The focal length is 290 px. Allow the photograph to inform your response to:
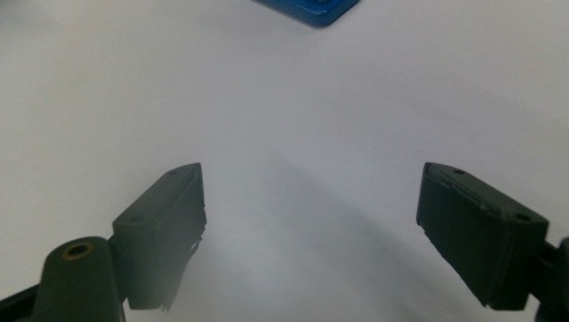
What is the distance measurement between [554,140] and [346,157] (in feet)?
0.326

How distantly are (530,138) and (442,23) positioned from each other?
0.093m

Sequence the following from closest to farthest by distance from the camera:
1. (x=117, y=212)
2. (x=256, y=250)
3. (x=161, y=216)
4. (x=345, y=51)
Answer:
1. (x=161, y=216)
2. (x=256, y=250)
3. (x=117, y=212)
4. (x=345, y=51)

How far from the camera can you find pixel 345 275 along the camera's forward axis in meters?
0.128

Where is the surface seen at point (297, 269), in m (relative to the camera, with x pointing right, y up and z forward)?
(0.006, -0.049, 0.133)

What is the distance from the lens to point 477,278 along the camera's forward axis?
7.2 centimetres

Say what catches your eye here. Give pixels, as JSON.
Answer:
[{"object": "stapler", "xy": [309, 11]}]

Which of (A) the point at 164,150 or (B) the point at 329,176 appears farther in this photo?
(A) the point at 164,150

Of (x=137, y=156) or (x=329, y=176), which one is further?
(x=137, y=156)

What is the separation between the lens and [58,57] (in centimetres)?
24.2

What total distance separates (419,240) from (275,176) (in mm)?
75

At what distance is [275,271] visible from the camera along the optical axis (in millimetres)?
134

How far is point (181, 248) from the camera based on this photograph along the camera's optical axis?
0.254ft

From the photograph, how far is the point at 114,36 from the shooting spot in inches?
9.55

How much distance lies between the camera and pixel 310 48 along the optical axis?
0.197m

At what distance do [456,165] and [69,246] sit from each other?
15.5 centimetres

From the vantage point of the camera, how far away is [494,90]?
159 mm

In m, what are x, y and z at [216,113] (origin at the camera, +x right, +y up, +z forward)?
(-0.042, 0.030, 0.184)
